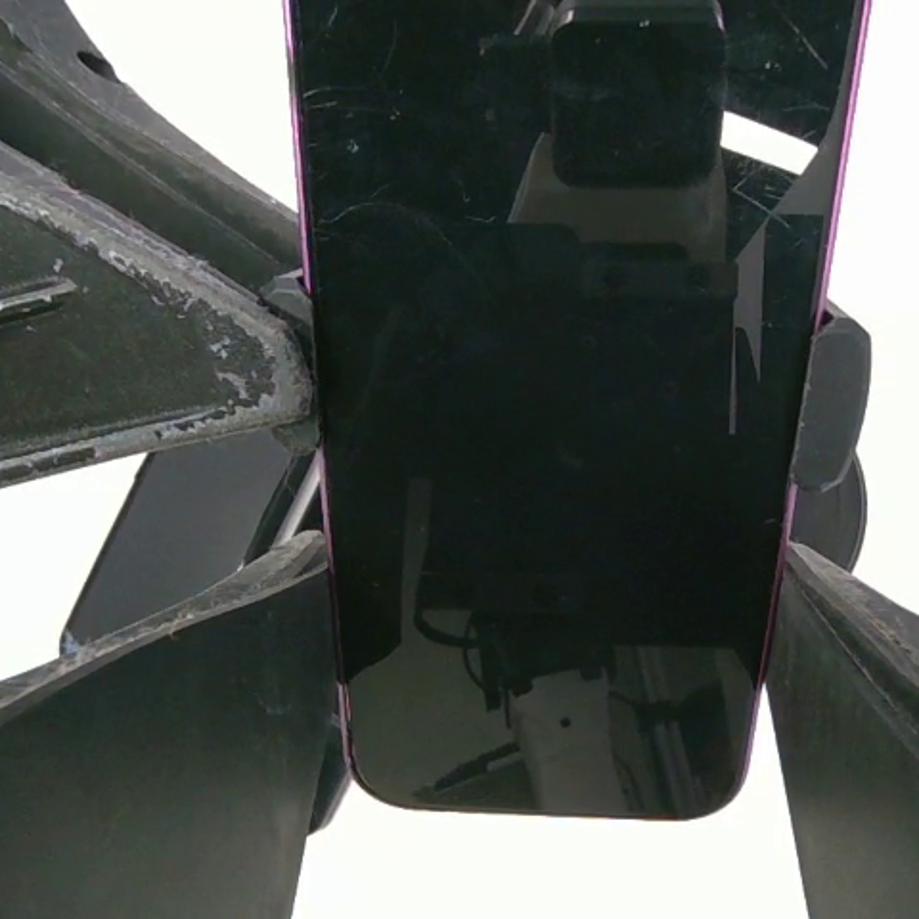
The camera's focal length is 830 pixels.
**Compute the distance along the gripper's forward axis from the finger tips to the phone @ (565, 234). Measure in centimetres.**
0.6 cm.

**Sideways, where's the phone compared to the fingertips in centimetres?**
Right by 0.2 cm.

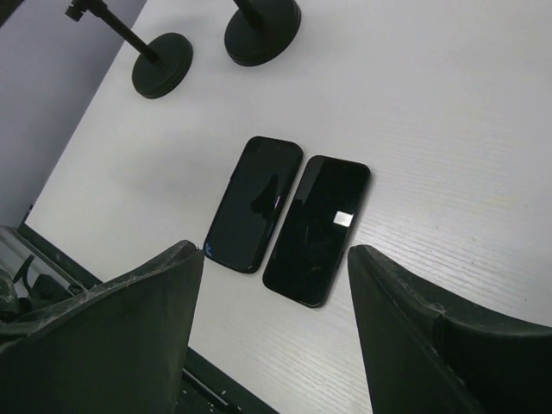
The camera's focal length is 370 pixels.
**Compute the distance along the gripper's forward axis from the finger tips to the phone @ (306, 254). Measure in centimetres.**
11.7 cm.

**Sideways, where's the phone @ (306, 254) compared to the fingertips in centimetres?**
Right by 2.8 cm.

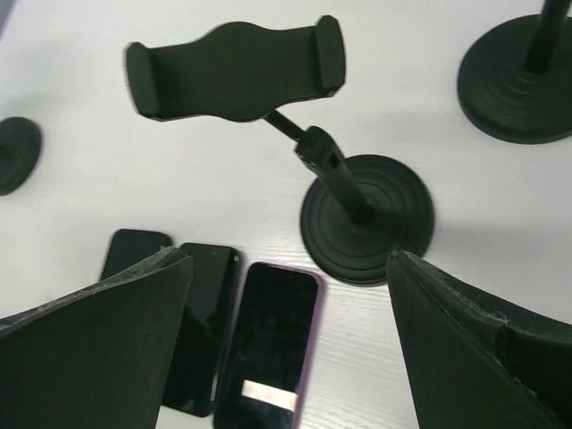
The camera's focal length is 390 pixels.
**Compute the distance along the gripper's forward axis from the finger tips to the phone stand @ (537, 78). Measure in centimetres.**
19.0 cm.

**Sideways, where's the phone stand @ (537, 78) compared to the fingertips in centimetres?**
Right by 19.2 cm.

